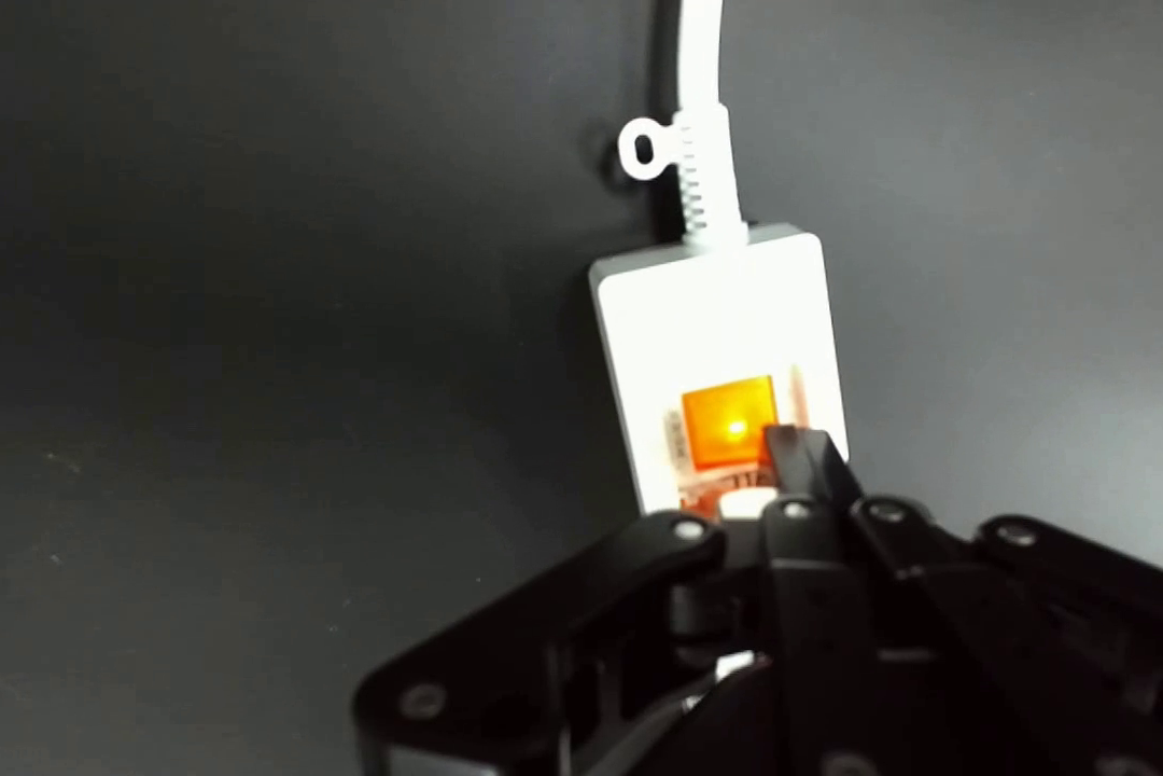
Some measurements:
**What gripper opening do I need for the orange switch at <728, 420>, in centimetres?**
2.1cm

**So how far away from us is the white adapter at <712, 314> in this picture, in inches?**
6.7in

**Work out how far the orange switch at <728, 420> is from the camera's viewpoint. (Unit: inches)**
7.0in

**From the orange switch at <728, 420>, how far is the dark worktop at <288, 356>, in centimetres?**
10.9cm

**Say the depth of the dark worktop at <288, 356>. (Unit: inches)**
7.7in

